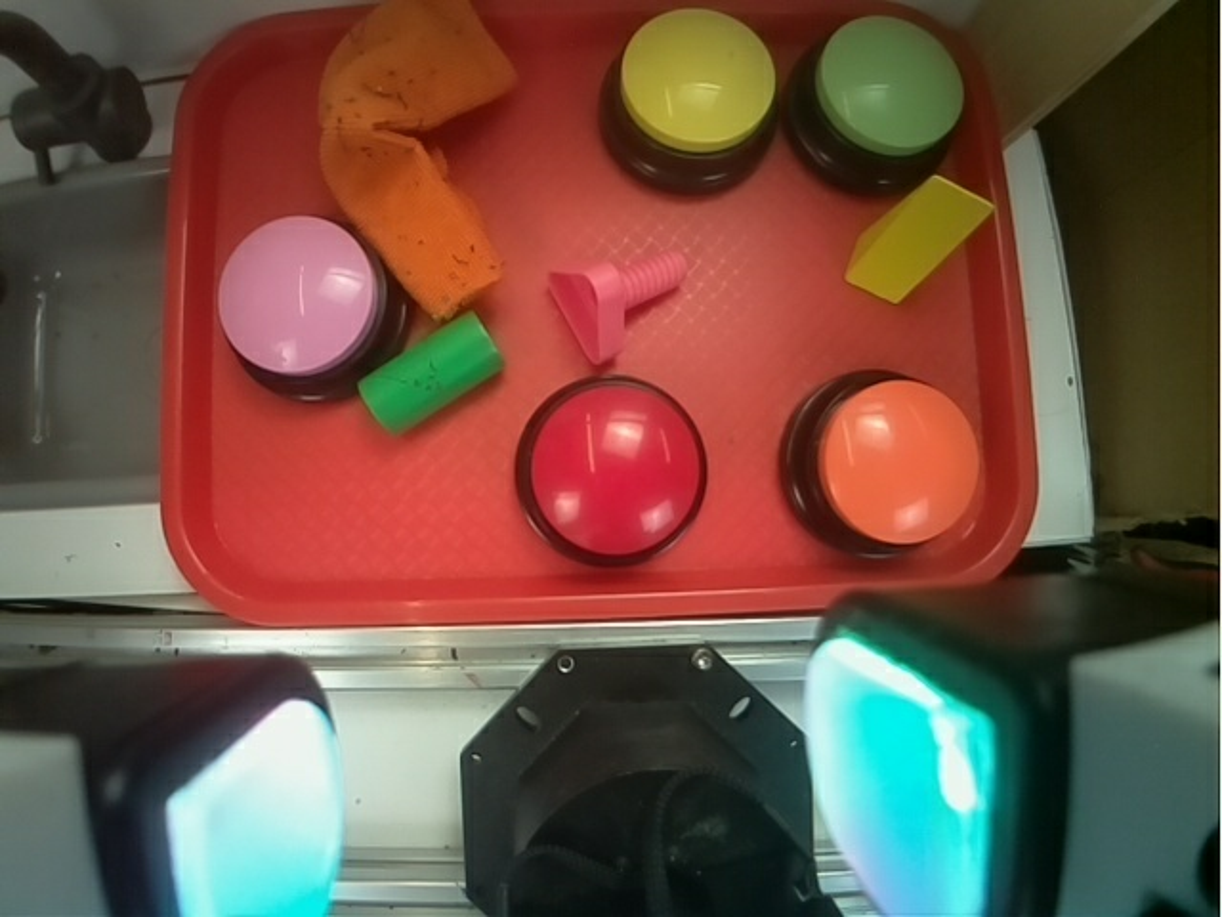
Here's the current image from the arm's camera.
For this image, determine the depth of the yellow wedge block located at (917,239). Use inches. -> 10.8 in
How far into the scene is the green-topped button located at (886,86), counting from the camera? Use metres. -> 0.281 m
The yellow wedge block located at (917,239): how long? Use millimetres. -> 66 mm
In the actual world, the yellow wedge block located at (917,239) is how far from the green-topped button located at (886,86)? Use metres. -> 0.077 m
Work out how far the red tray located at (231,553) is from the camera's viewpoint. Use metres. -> 0.300 m
